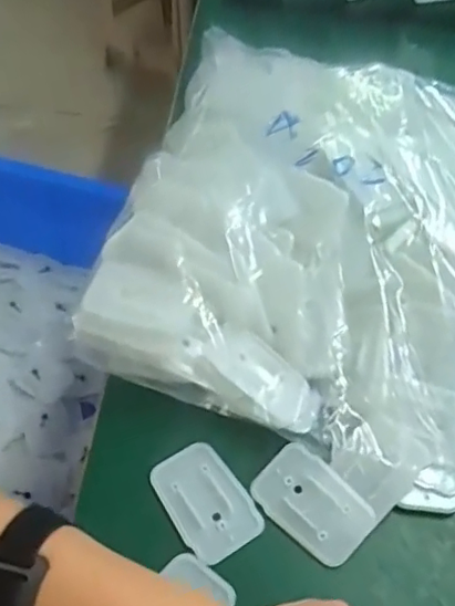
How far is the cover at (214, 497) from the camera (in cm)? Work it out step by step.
Edge pixels: (175, 453), (237, 551)
Actual span ≈ 6.9 cm
Span in the image = sqrt((237 - 175)^2 + (551 - 453)^2) = 116 px
Focal length ≈ 640 px
Distance from the camera = focal length * actual span / span in the image = 640 * 6.9 / 116 = 38.1 cm
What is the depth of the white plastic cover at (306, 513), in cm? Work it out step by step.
Edge pixels: (269, 464), (359, 545)
Actual span ≈ 7.2 cm
Span in the image = sqrt((359 - 269)^2 + (545 - 464)^2) = 121 px
Distance from the camera = focal length * actual span / span in the image = 640 * 7.2 / 121 = 38.1 cm
